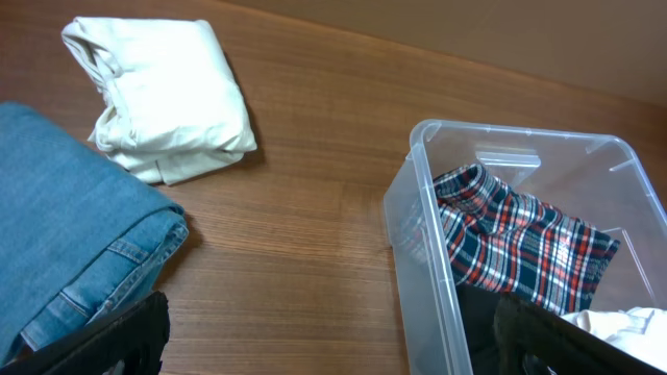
If the camera panned right, would the jeans at (63,229)'s distance from the centre of the view grow?
(1) no (2) yes
2
Would the cream garment at (167,99) be cut away before the middle if you cropped the photo bit by bit from its right side?
(1) no (2) yes
1
To get the jeans at (63,229) out of the picture by the shortest sideways route, do I slide it right or left?
(1) left (2) right
1
